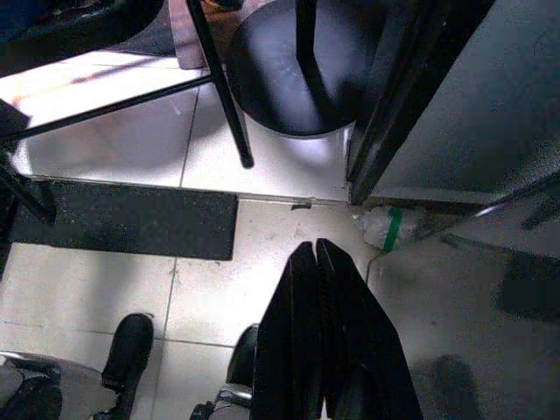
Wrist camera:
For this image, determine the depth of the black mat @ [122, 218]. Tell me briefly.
About 685 millimetres from the camera.
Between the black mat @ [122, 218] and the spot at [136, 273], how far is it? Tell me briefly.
Around 110 millimetres, point to point.
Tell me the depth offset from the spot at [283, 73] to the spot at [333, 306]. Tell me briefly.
Close to -637 millimetres.
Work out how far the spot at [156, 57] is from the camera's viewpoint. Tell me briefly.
Maybe 766 millimetres.
